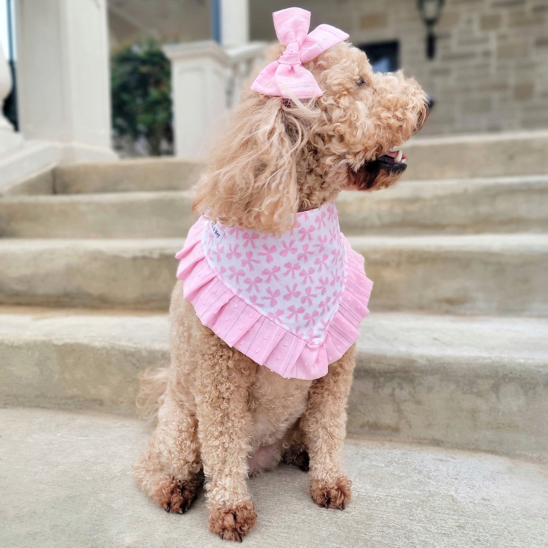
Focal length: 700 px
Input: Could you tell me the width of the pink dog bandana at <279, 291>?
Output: 0.235 metres.
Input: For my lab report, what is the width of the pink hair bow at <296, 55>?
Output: 0.100 metres.
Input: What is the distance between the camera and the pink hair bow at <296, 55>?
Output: 0.775 metres.
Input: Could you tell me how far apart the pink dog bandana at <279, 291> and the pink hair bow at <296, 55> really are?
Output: 0.270 metres.
